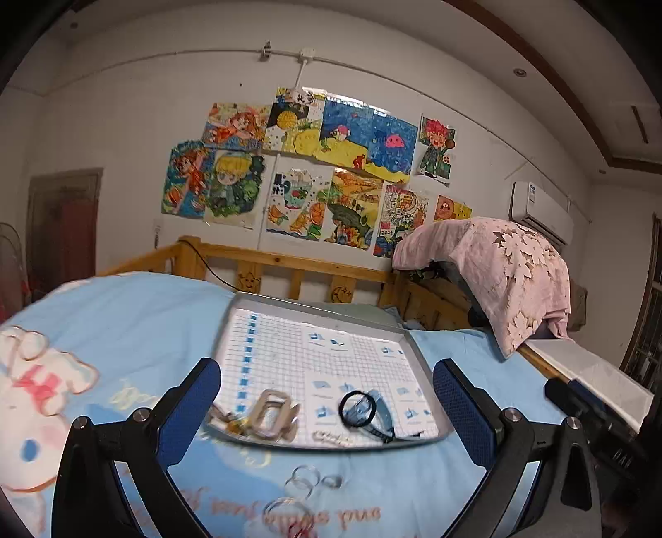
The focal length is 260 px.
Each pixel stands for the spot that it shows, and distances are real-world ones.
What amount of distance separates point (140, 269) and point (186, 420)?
811mm

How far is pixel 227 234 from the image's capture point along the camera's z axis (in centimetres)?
113.7

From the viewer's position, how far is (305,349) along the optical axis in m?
0.403

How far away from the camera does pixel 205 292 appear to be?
435mm

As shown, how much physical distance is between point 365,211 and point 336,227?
166mm

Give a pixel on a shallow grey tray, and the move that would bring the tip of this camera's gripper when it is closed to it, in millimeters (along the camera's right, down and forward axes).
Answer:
(408, 337), offset (167, 67, 373)

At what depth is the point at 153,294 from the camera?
0.369 metres

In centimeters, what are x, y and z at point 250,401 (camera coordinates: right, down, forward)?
(-9.8, 14.2, 29.0)

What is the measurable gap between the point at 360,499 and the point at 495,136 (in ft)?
6.224

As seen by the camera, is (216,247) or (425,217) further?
(425,217)

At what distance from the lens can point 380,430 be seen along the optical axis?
0.291 m

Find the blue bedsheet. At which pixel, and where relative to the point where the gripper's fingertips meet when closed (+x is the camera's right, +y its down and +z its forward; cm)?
[137, 314], offset (-29.4, 0.5, 18.2)

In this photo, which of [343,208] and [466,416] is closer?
[466,416]

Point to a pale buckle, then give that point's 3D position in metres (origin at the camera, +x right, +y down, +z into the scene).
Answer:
(271, 414), at (-0.070, 0.156, 0.285)

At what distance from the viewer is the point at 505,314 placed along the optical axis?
0.537m

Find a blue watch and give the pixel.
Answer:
[379,414]

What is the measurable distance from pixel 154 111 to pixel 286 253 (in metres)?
1.099

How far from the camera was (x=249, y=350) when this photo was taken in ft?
1.177

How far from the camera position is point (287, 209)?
1.152m

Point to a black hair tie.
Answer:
(356, 408)

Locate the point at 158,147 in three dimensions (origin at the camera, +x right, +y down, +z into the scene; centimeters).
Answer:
(-85.7, -71.6, 93.3)

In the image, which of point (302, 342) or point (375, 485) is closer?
point (375, 485)
